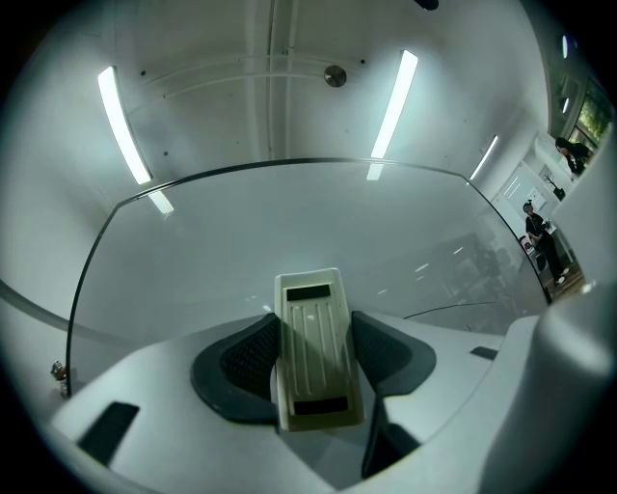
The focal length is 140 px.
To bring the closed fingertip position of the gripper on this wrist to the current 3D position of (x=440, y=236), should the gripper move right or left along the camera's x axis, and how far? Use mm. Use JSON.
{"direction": "right", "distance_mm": 223}

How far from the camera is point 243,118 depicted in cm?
130.3

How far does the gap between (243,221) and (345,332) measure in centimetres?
17.5

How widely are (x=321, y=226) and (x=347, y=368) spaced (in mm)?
156

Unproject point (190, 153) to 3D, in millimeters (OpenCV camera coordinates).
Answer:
(-1520, -1160, 1355)

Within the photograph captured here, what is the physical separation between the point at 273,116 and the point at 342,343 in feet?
6.702

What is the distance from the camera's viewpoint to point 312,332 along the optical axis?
82mm

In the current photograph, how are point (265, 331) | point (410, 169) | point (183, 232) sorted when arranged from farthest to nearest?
point (410, 169) > point (183, 232) > point (265, 331)

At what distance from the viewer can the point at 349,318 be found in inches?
3.38

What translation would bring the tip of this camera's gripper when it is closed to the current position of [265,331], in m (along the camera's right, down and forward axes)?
(-0.032, -0.005, -0.038)

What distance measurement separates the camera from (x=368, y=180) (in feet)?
0.865

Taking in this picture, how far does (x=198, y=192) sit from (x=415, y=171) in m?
0.527

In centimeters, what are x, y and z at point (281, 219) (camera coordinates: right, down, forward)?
(-3.9, -3.4, 19.1)

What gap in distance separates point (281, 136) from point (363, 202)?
6.325 ft

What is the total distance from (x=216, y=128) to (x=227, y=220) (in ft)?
6.593

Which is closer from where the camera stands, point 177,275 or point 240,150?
point 177,275

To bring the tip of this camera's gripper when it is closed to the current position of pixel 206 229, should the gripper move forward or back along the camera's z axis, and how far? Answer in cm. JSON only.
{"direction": "forward", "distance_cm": 6.2}

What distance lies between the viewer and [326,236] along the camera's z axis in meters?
0.183

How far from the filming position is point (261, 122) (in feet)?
4.363

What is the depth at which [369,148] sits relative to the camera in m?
2.161

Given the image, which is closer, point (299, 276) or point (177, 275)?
point (299, 276)

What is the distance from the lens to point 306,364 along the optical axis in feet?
0.239

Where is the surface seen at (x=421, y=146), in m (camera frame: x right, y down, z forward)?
(2.178, -1.923, 2.080)

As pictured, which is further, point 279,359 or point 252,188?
point 252,188

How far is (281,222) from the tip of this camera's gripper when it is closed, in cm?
12.3

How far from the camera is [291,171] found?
259mm

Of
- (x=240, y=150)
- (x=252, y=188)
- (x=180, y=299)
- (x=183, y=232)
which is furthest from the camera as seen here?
(x=240, y=150)
